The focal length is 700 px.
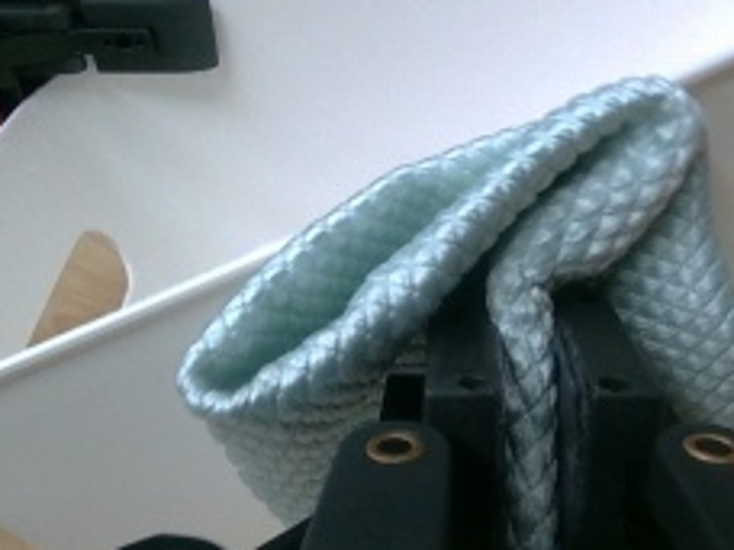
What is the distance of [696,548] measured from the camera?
0.183ft

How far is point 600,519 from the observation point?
73mm

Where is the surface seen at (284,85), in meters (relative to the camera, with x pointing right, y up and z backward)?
(-0.030, 0.071, -0.270)

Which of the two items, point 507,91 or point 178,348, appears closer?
point 178,348

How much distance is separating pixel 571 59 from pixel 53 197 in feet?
0.638

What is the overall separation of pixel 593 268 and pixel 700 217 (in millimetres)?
16

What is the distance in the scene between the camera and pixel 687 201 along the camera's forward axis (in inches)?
3.52

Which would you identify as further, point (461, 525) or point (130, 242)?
point (130, 242)

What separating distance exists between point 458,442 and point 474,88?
219mm

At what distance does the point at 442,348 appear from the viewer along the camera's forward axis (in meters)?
0.084

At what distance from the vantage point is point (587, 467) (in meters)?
0.072

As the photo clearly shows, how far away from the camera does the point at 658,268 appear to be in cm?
9.4

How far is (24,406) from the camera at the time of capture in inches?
4.86

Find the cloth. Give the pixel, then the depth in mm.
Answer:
(519, 294), 90 mm

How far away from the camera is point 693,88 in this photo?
84 mm

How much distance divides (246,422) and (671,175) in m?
0.064

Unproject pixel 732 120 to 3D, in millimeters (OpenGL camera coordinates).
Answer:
(47, 20, -85)

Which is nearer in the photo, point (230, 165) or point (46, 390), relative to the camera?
point (46, 390)
